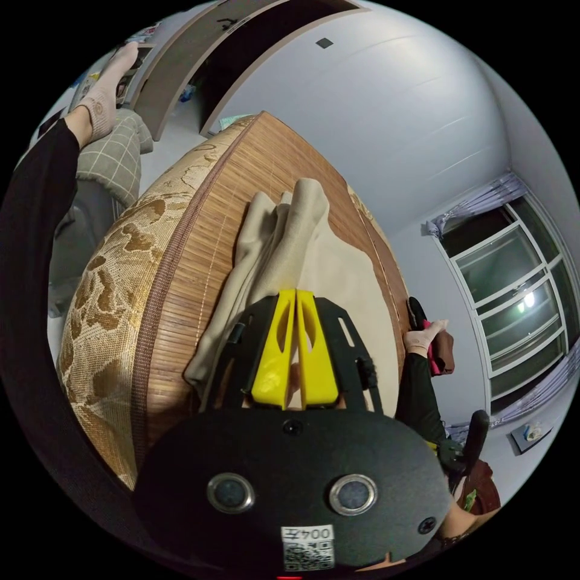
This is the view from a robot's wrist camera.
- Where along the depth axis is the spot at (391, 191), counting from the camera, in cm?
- I'd estimate 166.2 centimetres.
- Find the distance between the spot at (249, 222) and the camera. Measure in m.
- Close to 0.203 metres.
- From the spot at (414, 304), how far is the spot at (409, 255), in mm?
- 1583 millimetres or so.
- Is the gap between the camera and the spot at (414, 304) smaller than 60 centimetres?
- no
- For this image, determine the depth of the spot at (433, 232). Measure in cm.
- Its depth is about 195.7 centimetres.
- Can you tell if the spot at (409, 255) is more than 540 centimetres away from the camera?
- no
